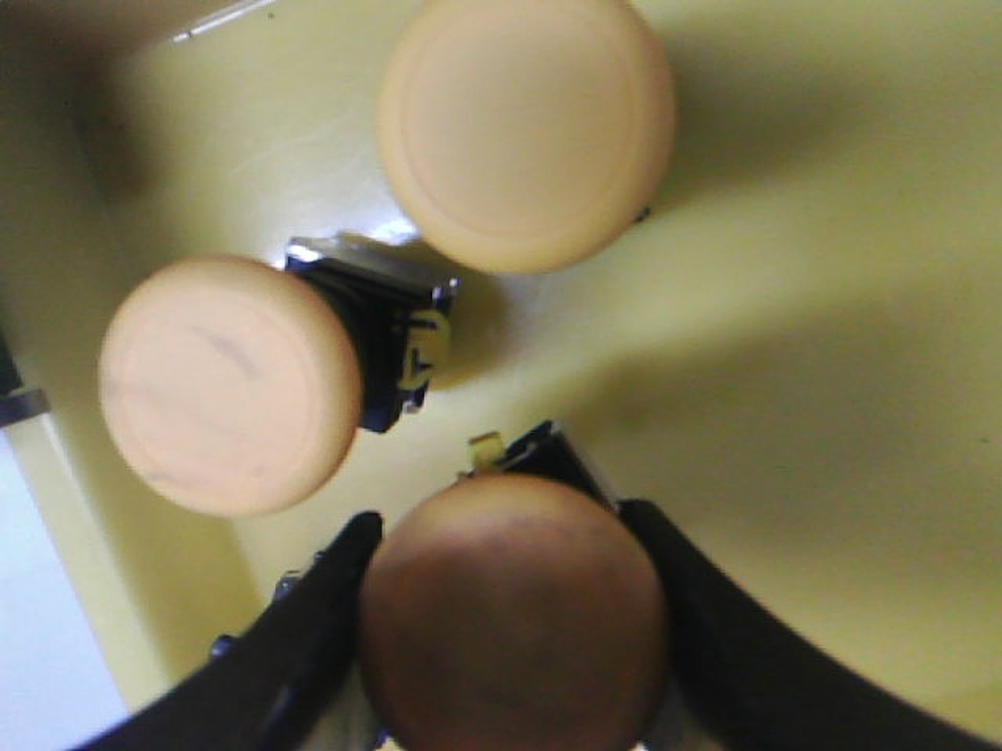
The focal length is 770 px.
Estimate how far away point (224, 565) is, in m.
0.196
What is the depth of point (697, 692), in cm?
7.6
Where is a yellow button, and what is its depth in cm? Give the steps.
Location: (230, 376)
Edge pixels: (100, 386), (360, 386)
Size in the image = 360 − 100 = 260 px
Real size ≈ 3.7 cm
Depth = focal length × real size ÷ size in the image = 770 × 3.7 ÷ 260 = 11.0 cm
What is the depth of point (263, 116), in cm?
17.8
